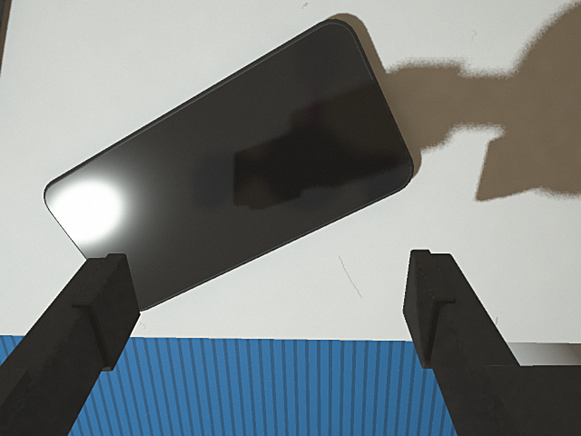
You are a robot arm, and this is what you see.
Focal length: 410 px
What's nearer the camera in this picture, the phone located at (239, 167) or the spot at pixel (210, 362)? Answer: When the phone located at (239, 167) and the spot at pixel (210, 362) are compared by distance to the camera, the closer is the phone located at (239, 167).
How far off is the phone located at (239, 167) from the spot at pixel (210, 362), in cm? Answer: The real-world distance between the spot at pixel (210, 362) and the phone located at (239, 167) is approximately 91.0cm.
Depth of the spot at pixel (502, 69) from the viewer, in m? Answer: The spot at pixel (502, 69) appears at a camera distance of 0.167m.
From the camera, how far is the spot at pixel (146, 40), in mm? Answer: The distance between the lens and the spot at pixel (146, 40) is 171mm.
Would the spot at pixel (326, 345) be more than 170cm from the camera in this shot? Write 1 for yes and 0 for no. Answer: 0
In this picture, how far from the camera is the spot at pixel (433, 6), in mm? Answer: From where the picture was taken, the spot at pixel (433, 6) is about 161mm away.
